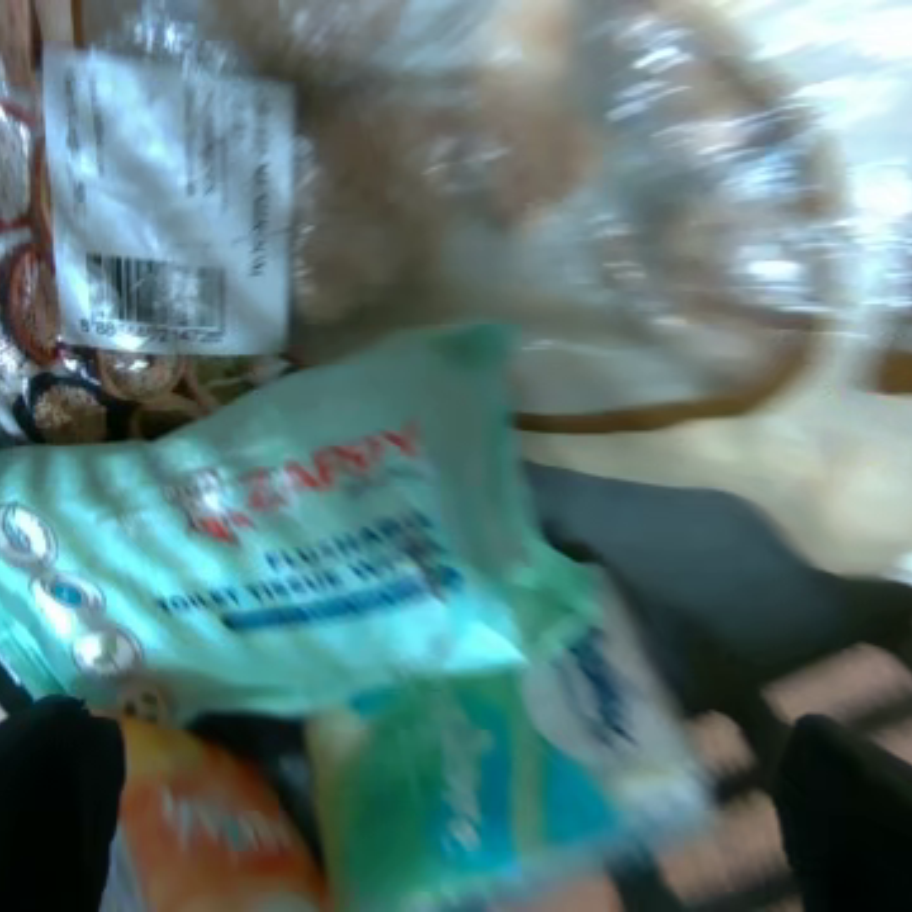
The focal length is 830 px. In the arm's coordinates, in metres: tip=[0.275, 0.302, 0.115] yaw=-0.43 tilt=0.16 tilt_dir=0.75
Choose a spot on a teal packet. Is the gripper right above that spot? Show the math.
Teal packet: pixel (285, 558)
Going straight down, the gripper lands at: (421, 555)
Offset right in the image ≈ -0.024 m
Offset up in the image ≈ -0.002 m
Image right, in the arm's axes = (cos(yaw), sin(yaw)) = (cos(-0.43), sin(-0.43)) = (0.909, -0.417)
Image up, in the arm's axes = (-sin(yaw), cos(yaw)) = (0.417, 0.909)
Move = offset right · image right + offset up · image up = -0.024 · (0.909, -0.417) + (-0.002) · (0.417, 0.909) = (-0.023, 0.008) m
New position = tip + move = (0.275, 0.302) + (-0.023, 0.008) = (0.252, 0.310) m
Length of the move = √((-0.023)² + 0.008²) = 0.024 m
Lined up (within 0.02 m)? 0.024 ≥ 0.02, so no
